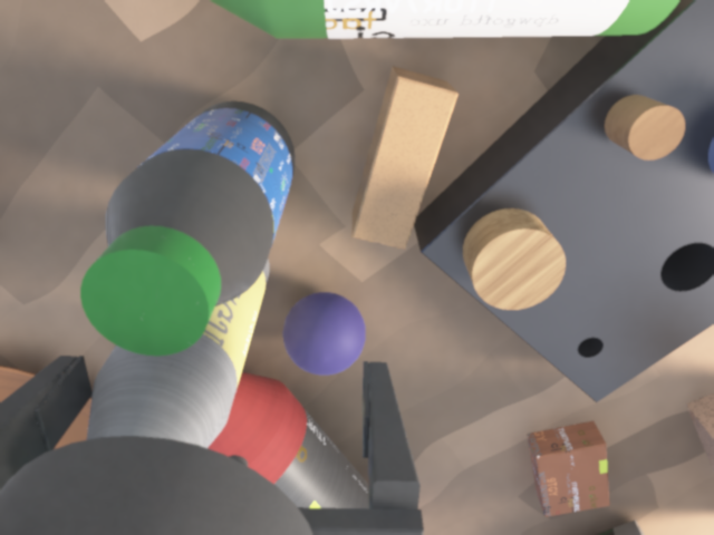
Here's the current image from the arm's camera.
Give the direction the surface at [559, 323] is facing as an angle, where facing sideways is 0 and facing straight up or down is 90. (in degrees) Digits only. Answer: 90
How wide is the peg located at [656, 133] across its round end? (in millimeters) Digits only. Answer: 18
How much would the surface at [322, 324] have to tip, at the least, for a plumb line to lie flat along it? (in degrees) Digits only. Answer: 43
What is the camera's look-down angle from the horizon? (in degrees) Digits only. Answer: 61
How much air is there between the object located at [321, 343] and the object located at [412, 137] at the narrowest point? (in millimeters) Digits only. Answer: 36
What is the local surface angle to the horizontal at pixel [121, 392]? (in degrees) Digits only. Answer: 72
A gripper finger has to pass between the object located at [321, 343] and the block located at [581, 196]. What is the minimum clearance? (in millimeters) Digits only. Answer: 46
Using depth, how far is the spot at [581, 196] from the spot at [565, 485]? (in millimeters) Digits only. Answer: 190
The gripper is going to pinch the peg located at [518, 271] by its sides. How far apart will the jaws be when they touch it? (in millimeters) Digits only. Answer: 35
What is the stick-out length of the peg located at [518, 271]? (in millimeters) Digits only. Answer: 20
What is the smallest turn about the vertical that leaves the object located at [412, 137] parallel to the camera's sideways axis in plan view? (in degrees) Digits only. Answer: 75
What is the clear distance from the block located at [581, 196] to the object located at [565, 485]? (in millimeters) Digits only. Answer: 48
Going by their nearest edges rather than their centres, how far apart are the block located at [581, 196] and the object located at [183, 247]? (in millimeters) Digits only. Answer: 59
